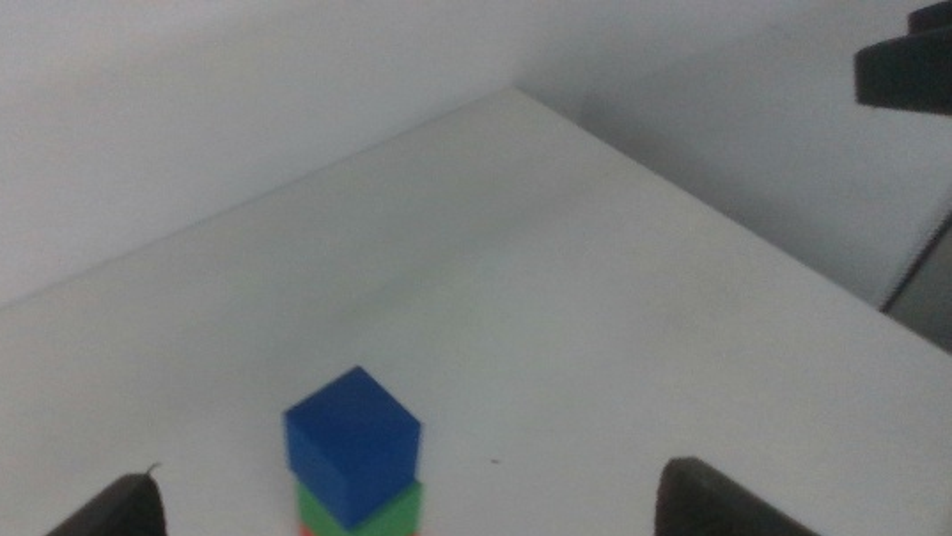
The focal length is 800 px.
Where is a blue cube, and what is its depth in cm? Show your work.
Pixel: (351, 428)
Endpoints: (315, 394), (393, 495)
Apparent size = √((393 − 315)² + (495 − 394)²) = 128 px
Real size ≈ 6.6 cm
Depth = focal length × real size ÷ apparent size = 800 × 6.6 ÷ 128 = 41.2 cm
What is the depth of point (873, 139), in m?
0.76
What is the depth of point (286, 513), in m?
0.53
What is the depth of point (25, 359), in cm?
60.9
